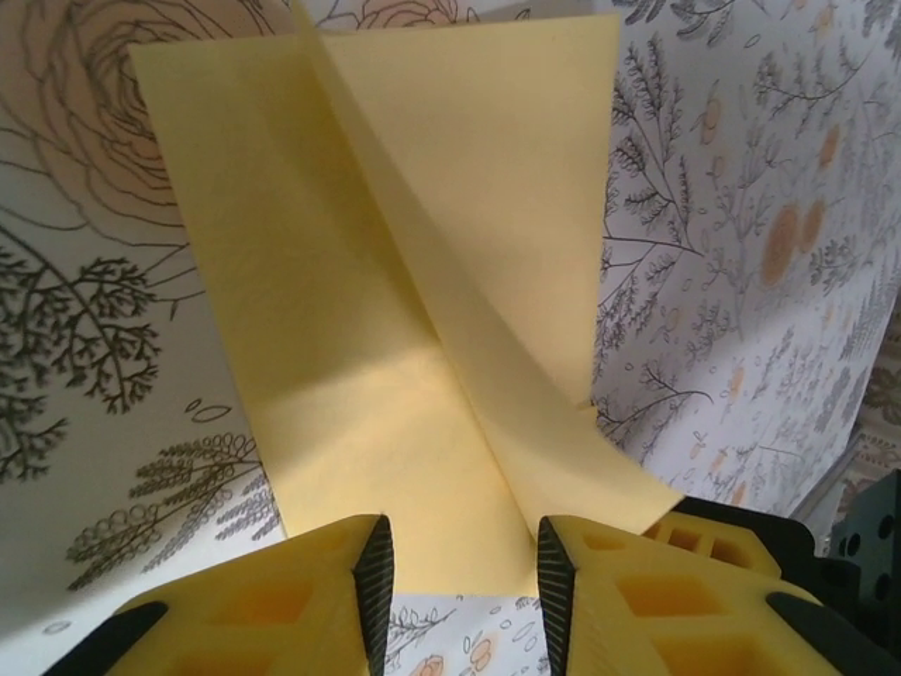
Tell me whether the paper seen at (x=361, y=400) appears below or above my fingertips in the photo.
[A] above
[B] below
A
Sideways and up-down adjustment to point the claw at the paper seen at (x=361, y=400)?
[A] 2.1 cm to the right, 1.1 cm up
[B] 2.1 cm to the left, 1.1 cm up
B
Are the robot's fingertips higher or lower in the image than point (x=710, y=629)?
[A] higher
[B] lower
A
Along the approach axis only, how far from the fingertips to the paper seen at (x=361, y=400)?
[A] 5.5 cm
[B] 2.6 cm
B
